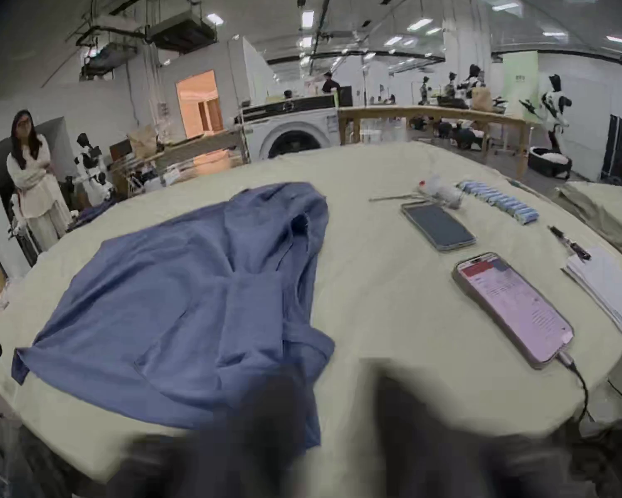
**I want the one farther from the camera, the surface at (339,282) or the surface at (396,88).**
The more distant is the surface at (396,88).

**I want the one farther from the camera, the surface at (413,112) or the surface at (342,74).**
The more distant is the surface at (342,74).

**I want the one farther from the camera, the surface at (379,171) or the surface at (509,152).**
The more distant is the surface at (509,152).

